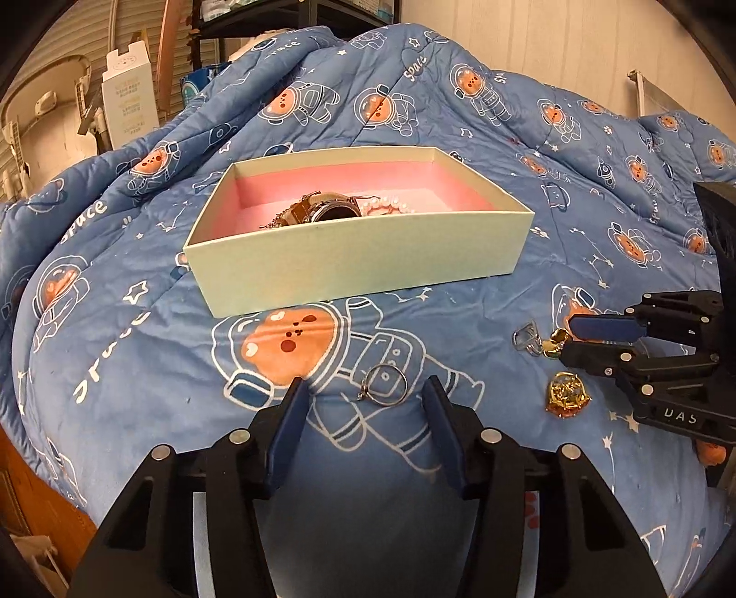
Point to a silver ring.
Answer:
(385, 378)

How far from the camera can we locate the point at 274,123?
316mm

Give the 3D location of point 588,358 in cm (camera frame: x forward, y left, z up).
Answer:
(11.9, -12.1, -2.6)

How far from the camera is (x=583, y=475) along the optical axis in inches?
1.95

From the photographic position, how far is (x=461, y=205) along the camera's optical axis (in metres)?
0.230

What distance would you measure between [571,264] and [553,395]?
0.158 metres

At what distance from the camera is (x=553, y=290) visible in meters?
0.178

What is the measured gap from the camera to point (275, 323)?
13.9 centimetres

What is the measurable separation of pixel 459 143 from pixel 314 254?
0.402 metres

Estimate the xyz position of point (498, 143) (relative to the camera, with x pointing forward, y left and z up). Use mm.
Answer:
(407, -237, 301)

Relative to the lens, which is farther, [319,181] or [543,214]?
[543,214]

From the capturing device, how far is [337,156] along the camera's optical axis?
234mm

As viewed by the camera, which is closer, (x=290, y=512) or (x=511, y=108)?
(x=290, y=512)

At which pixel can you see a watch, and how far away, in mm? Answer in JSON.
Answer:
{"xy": [329, 209], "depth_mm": 159}

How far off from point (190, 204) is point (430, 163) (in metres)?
0.256

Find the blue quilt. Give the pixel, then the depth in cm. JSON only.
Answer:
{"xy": [460, 285], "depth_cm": 16.9}

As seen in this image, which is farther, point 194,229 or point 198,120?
point 198,120

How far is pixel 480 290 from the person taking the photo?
16.7cm

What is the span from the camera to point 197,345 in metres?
0.126

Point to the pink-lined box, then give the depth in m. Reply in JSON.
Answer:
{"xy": [359, 257], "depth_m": 0.142}

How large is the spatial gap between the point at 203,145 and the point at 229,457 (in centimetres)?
39.2
